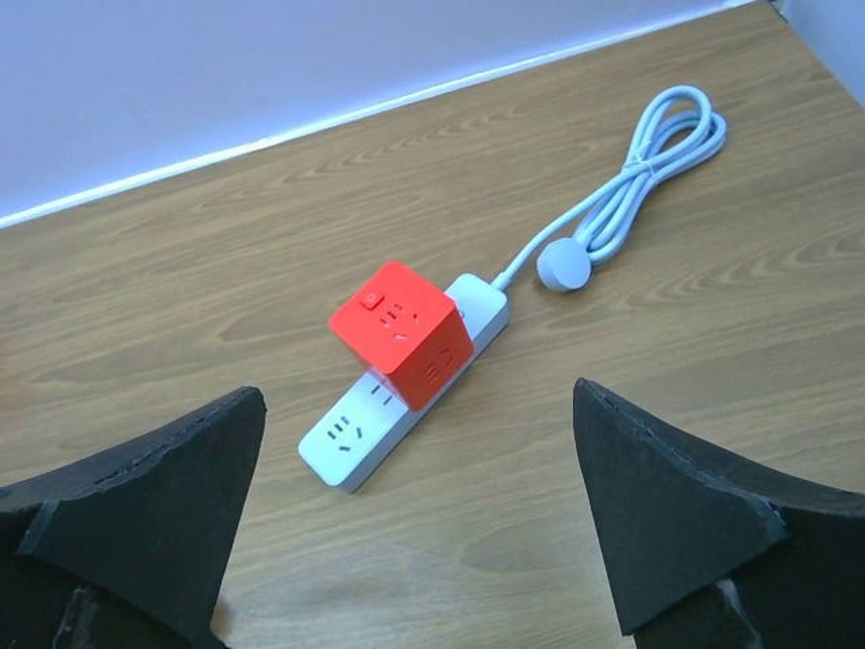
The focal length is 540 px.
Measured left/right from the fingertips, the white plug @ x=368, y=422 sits 38 mm left.
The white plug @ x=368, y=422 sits 348 mm from the camera.
